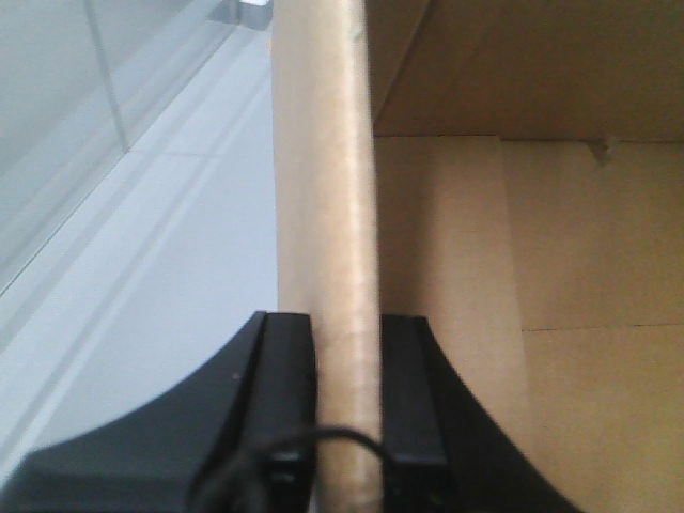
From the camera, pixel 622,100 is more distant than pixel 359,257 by 9.1 inches.
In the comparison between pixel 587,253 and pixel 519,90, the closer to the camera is pixel 519,90.
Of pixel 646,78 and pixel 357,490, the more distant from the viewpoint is pixel 646,78.
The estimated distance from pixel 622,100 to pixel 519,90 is 3.0 inches.
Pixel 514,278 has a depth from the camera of 13.3 inches.
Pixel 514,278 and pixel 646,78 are 5.4 inches apart.
